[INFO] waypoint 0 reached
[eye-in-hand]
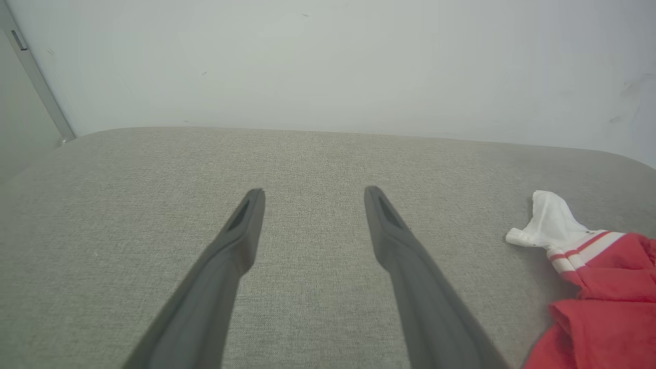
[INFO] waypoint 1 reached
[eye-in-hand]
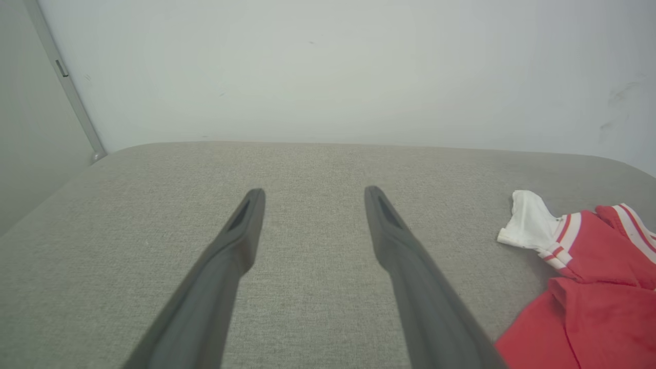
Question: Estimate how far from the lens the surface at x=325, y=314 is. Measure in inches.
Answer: 8 in

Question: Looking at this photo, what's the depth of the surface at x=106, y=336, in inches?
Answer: 7 in

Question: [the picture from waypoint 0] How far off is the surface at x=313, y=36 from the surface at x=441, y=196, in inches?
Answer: 15 in

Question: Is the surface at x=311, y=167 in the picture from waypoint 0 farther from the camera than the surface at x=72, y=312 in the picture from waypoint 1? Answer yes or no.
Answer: yes

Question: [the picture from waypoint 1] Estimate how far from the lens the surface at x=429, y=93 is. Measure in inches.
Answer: 24 in

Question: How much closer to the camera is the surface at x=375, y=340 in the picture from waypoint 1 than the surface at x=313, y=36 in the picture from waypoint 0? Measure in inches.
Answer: 11 in

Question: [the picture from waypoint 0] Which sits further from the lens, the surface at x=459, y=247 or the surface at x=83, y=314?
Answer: the surface at x=459, y=247

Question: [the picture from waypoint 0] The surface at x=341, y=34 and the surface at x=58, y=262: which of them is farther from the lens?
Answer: the surface at x=341, y=34

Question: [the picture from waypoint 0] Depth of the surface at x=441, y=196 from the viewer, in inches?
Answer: 12 in

